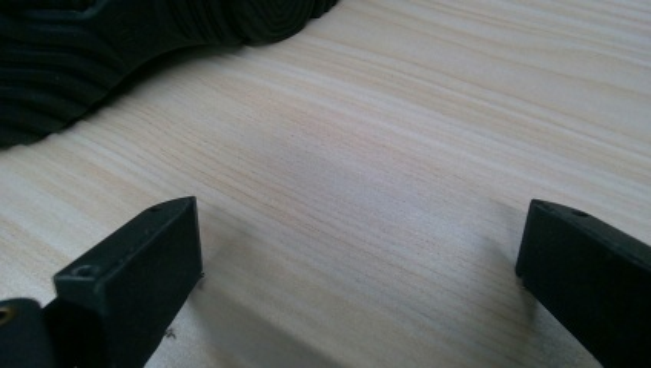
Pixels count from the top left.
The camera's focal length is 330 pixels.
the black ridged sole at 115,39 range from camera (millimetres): 105
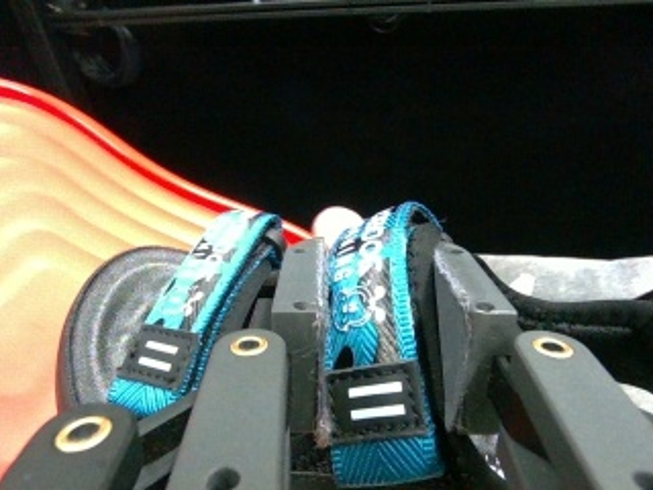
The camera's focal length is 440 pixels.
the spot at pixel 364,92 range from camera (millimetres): 1362
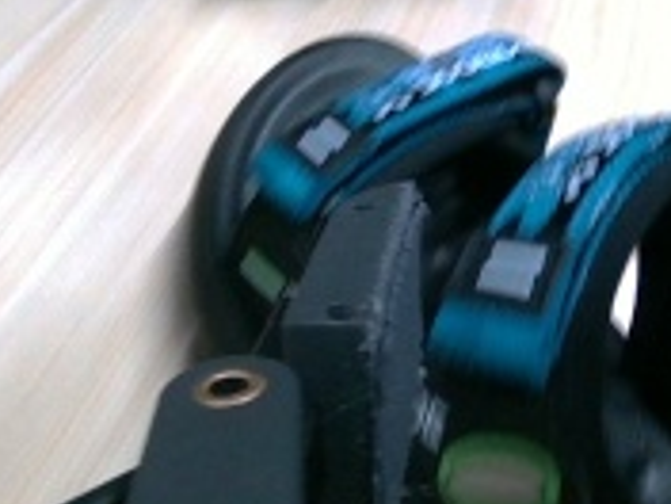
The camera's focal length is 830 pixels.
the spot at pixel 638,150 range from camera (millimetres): 103
